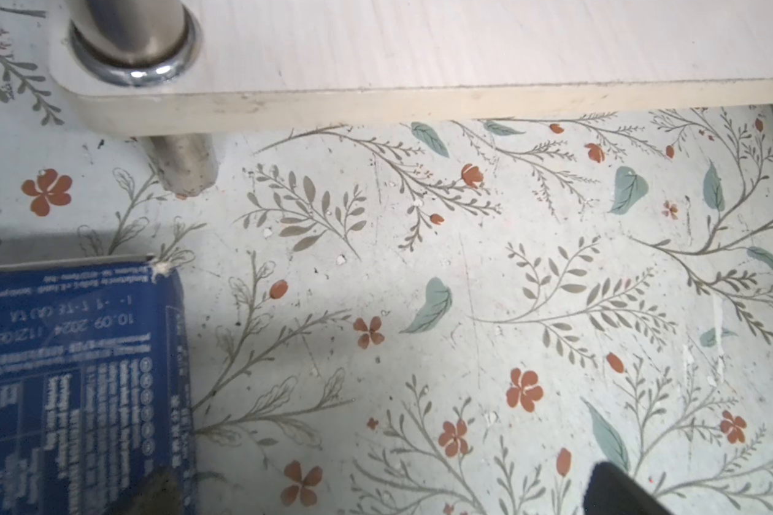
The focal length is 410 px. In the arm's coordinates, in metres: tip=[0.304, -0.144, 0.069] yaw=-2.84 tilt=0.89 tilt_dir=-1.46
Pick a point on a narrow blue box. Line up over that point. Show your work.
Narrow blue box: pixel (16, 395)
Spot straight below the gripper: (347, 468)
Offset right in the picture ≈ -0.089 m
Offset up in the picture ≈ 0.018 m
Picture right, in the arm's axes = (cos(yaw), sin(yaw)) = (cos(-2.84), sin(-2.84)) = (-0.955, -0.297)
Picture up, in the arm's axes = (-sin(yaw), cos(yaw)) = (0.297, -0.955)
Move = offset right × picture right + offset up × picture up = -0.089 × (-0.955, -0.297) + 0.018 × (0.297, -0.955) = (0.090, 0.009) m
New position = tip + move = (0.304, -0.144) + (0.090, 0.009) = (0.394, -0.135) m
Length of the move = √(0.090² + 0.009²) = 0.090 m
Lined up before moving (within 0.02 m)? 0.090 ≥ 0.02, so no
